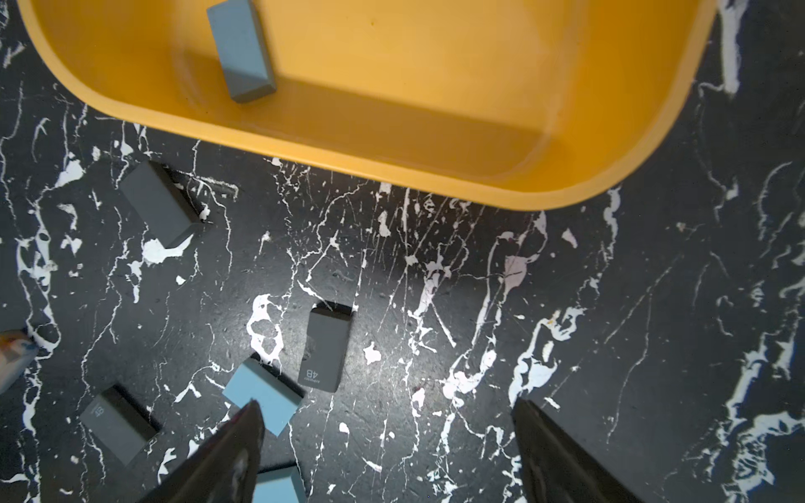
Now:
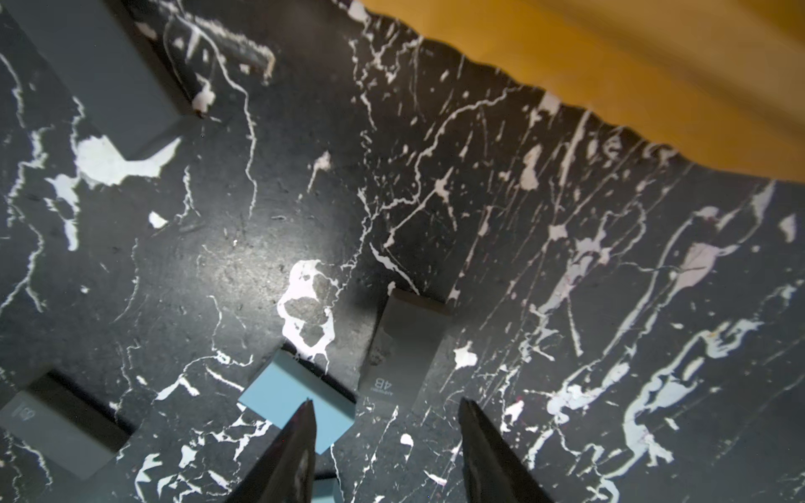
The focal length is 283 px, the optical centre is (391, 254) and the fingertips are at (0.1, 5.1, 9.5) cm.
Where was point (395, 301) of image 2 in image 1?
[312, 314]
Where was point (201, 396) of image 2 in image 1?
[202, 398]
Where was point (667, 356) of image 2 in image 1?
[522, 342]
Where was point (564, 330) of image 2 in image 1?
[436, 328]
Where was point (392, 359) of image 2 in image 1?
[315, 354]
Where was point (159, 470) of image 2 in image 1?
[174, 463]
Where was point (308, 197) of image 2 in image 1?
[260, 257]
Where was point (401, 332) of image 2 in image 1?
[318, 335]
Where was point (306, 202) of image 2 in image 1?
[259, 260]
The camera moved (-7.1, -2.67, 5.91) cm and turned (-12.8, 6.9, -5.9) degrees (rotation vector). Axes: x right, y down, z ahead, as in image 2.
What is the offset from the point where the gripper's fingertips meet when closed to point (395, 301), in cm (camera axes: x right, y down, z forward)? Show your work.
In image 1: (312, 314)
Lens distortion: small
Without the rotation = (312, 314) rotated by (12.8, -6.9, 5.9) degrees = (273, 241)
Shift in x = 273 - 395 = -122 px
Pixels from centre = 273 - 391 = -118 px
Depth = (focal length * move right - pixels from centre * move ahead) / shift = (283 * (-7.1) - (-118) * 5.91) / (-122) = (-2009.3 - (-697.38)) / (-122) = -1311.92 / (-122) = 10.8 cm
Right of the camera = (x - centre x) * depth / focal length = (395 - 391) * 10.8 / 283 = 0.2 cm
Down from the camera = (y - centre y) * depth / focal length = (301 - 254) * 10.8 / 283 = 1.8 cm
From the fingertips = (right, down, depth) - fingertips = (0.2, 1.8, 10.8) - (0.1, 5.1, 9.5) = (0.1, -3.3, 1.3) cm
Would closing now pinch that exact spot? no
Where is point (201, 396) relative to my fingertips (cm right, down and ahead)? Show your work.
In image 1: (202, 398)
Lens distortion: small
Without the rotation = (202, 398) rotated by (12.8, -6.9, 5.9) degrees = (155, 313)
Shift in y = 313 - 396 = -83 px
Pixels from centre = 313 - 254 = 59 px
Depth = (focal length * move down - pixels from centre * move ahead) / shift = (283 * (-2.67) - 59 * 5.91) / (-83) = (-755.61 - 348.69) / (-83) = -1104.3 / (-83) = 13.3 cm
Right of the camera ≈ -9.0 cm
Down from the camera ≈ 6.3 cm
From the fingertips = (right, down, depth) - fingertips = (-9.0, 6.3, 13.3) - (0.1, 5.1, 9.5) = (-9.1, 1.2, 3.8) cm
Would closing now pinch that exact spot? no
